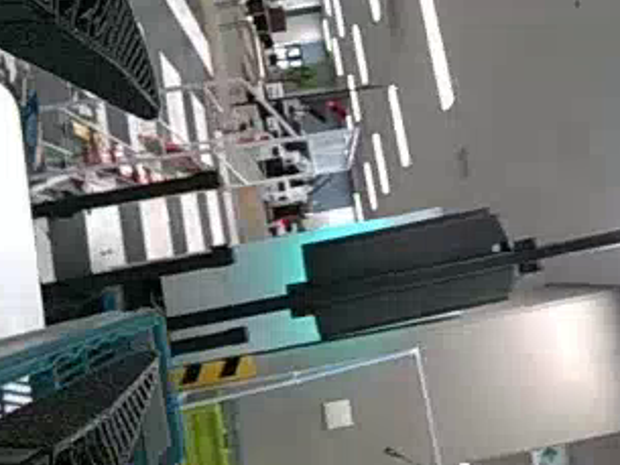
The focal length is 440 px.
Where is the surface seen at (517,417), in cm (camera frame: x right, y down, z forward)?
(102.6, 91.6, 210.1)

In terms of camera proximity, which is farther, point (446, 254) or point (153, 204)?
point (153, 204)

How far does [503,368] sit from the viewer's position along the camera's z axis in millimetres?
2122

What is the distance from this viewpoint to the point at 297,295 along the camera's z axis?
4.765 ft

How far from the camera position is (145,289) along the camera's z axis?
2.374 meters

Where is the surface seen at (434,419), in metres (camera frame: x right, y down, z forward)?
(0.612, 0.921, 2.121)

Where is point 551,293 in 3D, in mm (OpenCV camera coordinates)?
(1410, 356, 2469)

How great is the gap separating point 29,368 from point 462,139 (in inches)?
171.56

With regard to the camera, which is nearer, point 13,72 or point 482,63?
point 13,72

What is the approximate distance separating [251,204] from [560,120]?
5.465 meters

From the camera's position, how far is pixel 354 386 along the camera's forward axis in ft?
7.111

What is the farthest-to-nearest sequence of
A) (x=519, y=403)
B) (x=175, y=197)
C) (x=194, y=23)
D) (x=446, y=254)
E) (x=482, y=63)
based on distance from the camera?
(x=194, y=23), (x=175, y=197), (x=482, y=63), (x=519, y=403), (x=446, y=254)

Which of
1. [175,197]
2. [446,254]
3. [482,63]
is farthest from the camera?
[175,197]

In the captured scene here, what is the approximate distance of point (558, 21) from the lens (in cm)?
250.1

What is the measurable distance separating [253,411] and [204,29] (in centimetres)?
606.2

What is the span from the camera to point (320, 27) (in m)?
7.214

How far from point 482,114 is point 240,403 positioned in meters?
3.013

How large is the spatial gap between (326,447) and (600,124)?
86.45 inches

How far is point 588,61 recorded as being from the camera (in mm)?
2268

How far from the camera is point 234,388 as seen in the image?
2.183m

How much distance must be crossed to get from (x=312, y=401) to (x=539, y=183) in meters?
2.116

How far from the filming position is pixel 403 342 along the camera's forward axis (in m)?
2.167

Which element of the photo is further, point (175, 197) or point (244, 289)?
point (175, 197)
